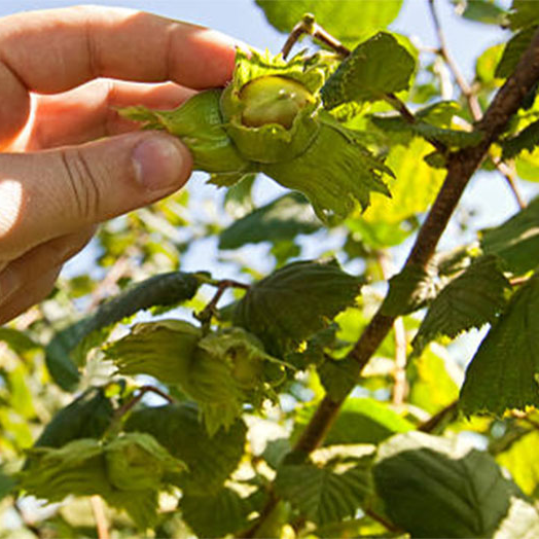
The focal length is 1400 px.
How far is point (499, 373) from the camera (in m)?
0.389
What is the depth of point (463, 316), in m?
0.399
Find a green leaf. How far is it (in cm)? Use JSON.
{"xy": [112, 315], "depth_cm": 45.9}
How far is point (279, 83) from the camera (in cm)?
38.3
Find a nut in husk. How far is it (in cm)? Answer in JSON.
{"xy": [139, 462], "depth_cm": 44.6}
